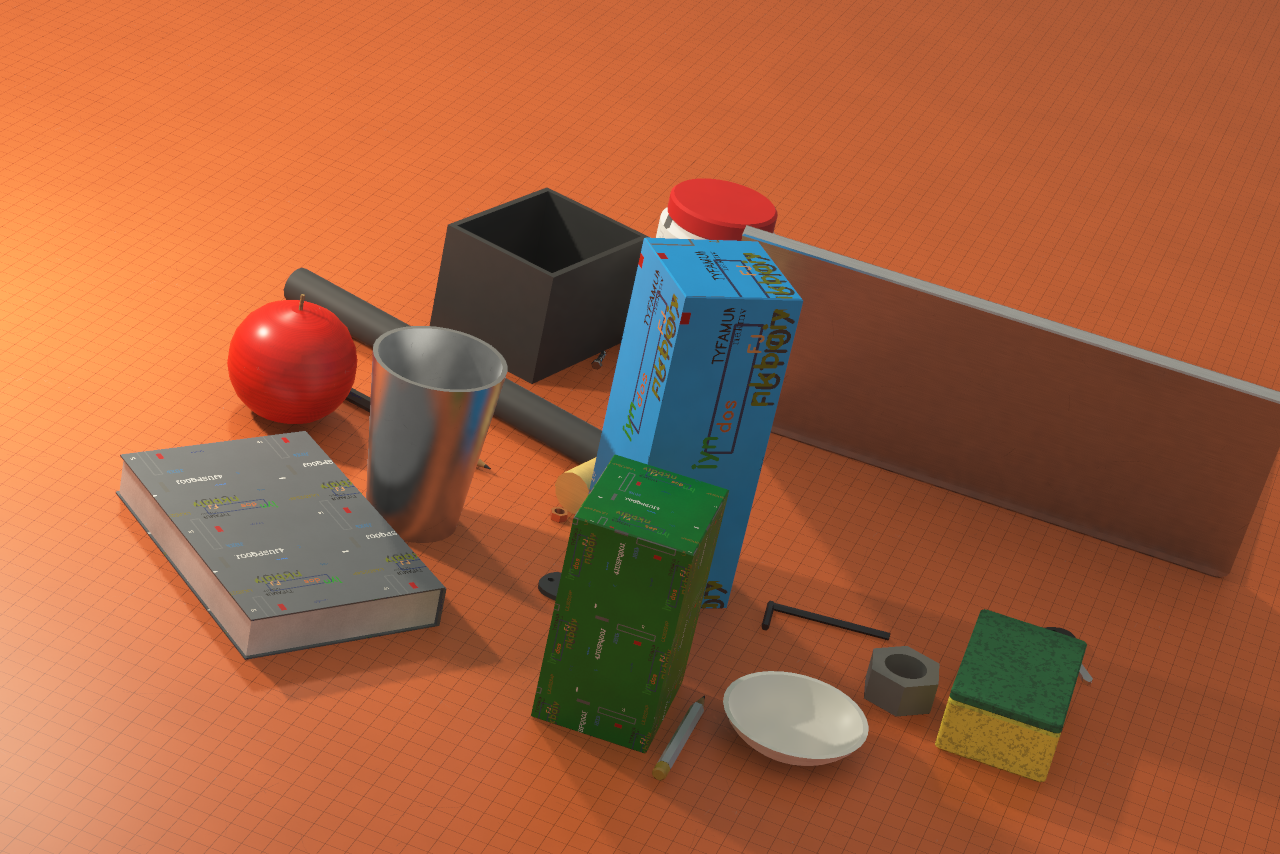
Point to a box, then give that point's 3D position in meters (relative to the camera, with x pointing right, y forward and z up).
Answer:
(628,602), at (-0.006, 1.459, -0.091)

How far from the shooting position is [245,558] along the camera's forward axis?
1539mm

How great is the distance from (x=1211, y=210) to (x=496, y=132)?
2.010 ft

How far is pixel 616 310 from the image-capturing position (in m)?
1.89

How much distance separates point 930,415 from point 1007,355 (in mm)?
102

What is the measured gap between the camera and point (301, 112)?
215.3cm

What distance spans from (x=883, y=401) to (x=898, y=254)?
39.6 centimetres

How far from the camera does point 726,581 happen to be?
5.351 feet

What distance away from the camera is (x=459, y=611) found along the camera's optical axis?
158.3 cm

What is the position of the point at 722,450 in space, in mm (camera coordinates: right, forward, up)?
(47, 1581, -13)

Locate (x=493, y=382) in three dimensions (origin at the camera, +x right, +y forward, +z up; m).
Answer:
(-0.084, 1.598, 0.025)

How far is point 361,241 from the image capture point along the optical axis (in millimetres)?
1976

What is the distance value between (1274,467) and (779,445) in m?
0.37

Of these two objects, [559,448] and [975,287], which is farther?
[975,287]

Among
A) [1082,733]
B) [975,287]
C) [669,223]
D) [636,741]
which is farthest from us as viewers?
[975,287]

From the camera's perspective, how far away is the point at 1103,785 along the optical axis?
1.56 metres

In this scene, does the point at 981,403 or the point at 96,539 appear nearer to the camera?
the point at 96,539

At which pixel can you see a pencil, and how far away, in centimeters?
[678, 740], 150.1 centimeters

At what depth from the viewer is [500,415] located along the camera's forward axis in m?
1.77
